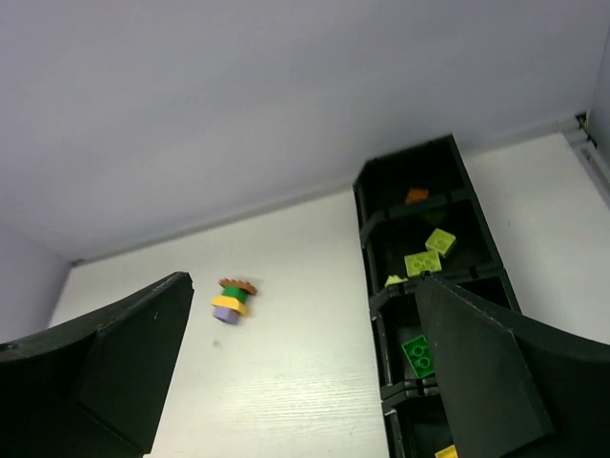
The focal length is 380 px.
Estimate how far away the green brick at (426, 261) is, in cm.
52.5
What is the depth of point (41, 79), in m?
0.563
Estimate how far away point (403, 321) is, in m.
0.526
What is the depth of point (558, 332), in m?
0.084
